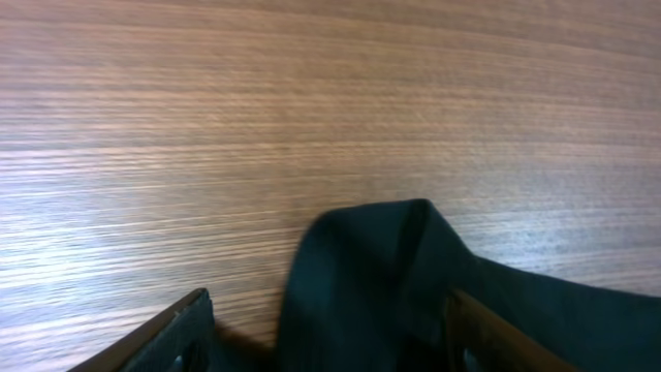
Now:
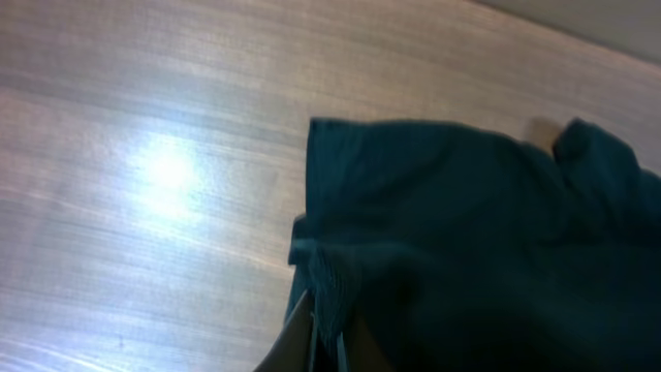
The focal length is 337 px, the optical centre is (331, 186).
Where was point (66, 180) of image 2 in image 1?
out of view
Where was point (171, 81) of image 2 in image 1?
out of view
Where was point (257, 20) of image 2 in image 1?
out of view
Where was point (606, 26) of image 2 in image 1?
out of view
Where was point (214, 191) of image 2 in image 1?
out of view
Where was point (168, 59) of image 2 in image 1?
out of view
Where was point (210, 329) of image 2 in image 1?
out of view
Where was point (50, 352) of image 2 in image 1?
out of view
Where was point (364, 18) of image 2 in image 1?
out of view
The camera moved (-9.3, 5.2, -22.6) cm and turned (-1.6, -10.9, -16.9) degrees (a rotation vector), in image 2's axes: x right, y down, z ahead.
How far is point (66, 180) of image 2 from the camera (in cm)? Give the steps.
Same point in image 1: out of view, so can't triangulate
Depth ≈ 34.1 cm
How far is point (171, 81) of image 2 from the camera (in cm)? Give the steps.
Same point in image 1: out of view, so can't triangulate
Depth ≈ 36.7 cm
